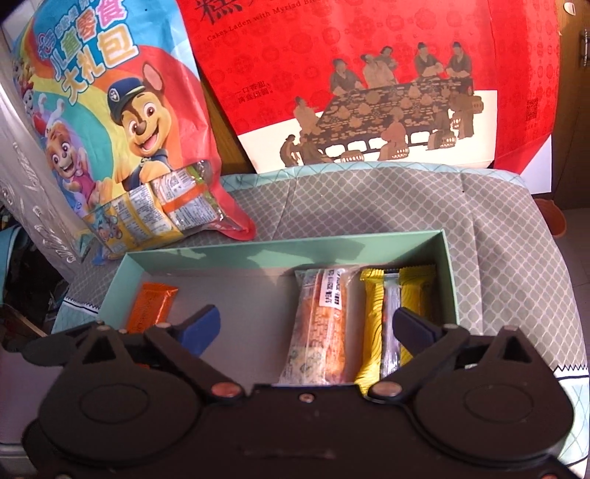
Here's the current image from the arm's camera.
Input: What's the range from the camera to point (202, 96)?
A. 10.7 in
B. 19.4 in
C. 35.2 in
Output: A. 10.7 in
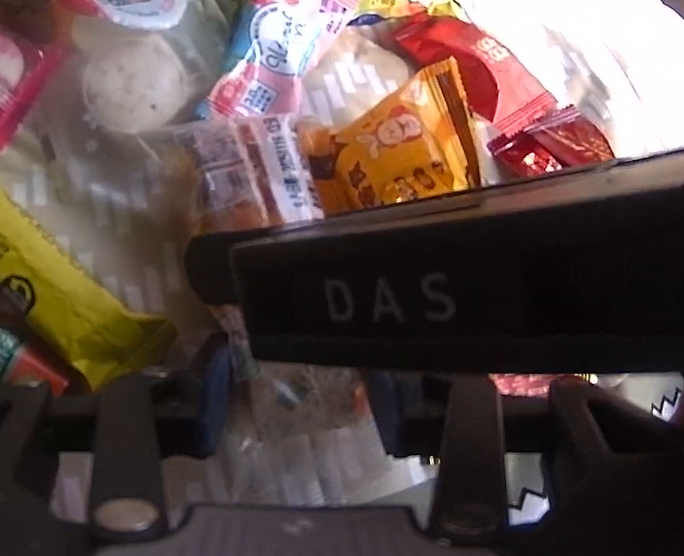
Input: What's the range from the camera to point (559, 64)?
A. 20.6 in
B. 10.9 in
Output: B. 10.9 in
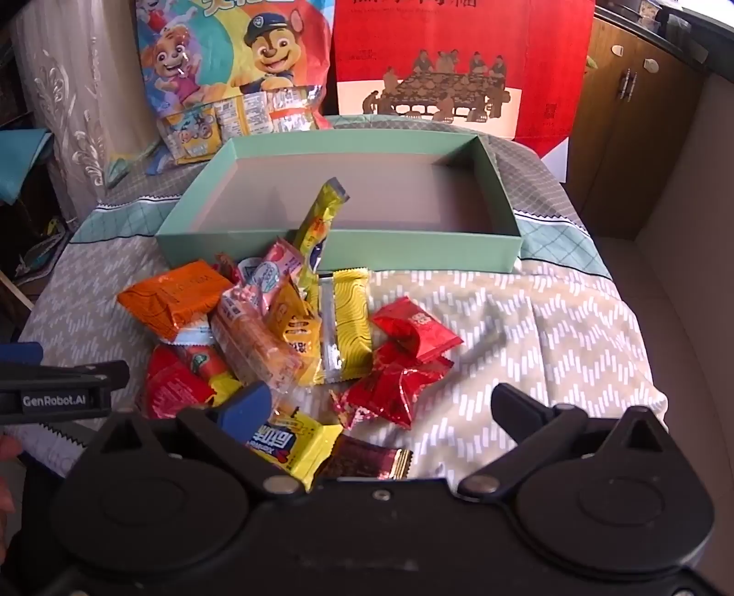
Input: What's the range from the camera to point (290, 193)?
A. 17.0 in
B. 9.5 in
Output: A. 17.0 in
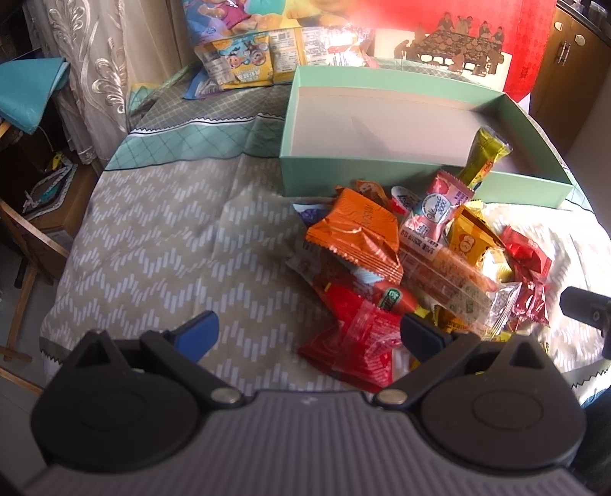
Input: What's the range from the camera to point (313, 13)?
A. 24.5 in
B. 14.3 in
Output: B. 14.3 in
